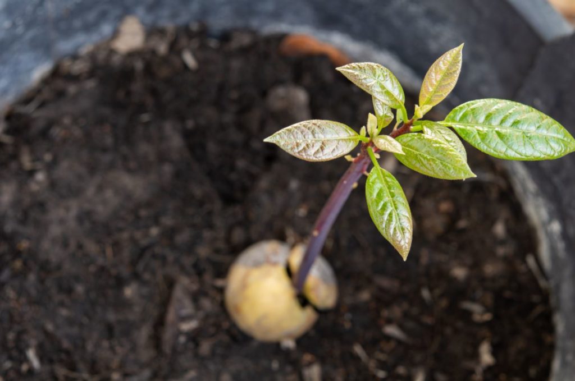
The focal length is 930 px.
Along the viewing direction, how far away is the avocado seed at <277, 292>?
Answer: The avocado seed at <277, 292> has a depth from the camera of 14.1 in.
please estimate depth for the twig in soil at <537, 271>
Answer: Seen from the camera, the twig in soil at <537, 271> lies at a depth of 16.4 in.
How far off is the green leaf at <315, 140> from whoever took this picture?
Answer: The distance between the lens and the green leaf at <315, 140> is 9.8 in.
